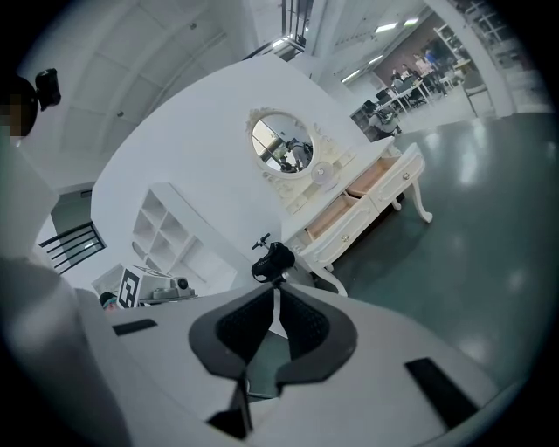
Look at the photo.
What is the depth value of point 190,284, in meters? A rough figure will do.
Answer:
~1.31 meters
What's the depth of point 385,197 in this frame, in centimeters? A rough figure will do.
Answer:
~50 centimeters
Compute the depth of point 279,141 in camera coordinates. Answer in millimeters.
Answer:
~1040 millimeters
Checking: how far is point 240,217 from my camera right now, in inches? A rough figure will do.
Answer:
~49 inches
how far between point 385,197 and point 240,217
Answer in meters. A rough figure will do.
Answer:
~1.12 meters
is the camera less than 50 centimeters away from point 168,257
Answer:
no
